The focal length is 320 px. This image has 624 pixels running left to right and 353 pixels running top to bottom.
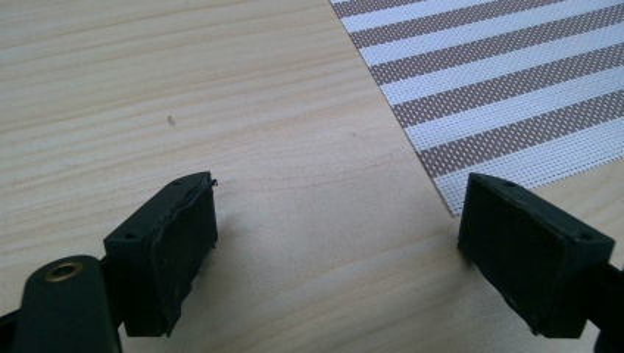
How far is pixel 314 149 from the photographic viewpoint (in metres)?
0.117

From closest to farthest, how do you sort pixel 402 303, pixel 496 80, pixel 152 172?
pixel 402 303, pixel 152 172, pixel 496 80

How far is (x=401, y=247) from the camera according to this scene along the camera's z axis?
10.0 centimetres

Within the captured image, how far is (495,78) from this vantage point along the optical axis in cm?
13.4

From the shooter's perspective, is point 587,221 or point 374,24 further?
point 374,24

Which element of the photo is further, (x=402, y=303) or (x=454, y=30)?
(x=454, y=30)

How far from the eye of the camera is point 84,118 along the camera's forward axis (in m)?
0.124

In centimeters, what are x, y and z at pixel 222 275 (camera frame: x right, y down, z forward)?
(-2.7, 3.0, 9.6)

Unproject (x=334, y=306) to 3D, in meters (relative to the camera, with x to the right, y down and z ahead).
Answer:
(0.007, 0.037, 0.092)

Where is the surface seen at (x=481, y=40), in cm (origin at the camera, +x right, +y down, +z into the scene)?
(7.8, -6.3, 14.5)

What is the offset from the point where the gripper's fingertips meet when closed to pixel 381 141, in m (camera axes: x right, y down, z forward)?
(0.016, -0.020, 0.005)

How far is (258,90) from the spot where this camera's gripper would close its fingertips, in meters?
0.056

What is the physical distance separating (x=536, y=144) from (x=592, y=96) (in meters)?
0.039

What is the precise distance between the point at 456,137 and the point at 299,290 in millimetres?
80

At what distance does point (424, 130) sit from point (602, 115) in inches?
2.84

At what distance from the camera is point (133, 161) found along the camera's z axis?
115mm

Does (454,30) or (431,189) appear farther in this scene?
(454,30)

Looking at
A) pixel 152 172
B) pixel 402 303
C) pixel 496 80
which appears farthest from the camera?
pixel 496 80

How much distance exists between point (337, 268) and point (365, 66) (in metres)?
0.087

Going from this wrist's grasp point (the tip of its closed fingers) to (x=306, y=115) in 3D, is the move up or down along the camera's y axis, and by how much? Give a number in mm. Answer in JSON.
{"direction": "up", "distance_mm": 31}

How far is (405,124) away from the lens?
0.122 metres

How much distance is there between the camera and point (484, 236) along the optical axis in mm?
78

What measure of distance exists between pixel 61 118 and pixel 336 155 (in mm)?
108

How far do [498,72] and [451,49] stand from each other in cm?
2.2

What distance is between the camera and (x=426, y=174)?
0.112m

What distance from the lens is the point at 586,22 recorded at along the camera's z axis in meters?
0.152

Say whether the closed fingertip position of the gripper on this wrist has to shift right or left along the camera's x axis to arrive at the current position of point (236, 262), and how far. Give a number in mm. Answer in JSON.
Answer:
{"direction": "left", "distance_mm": 33}
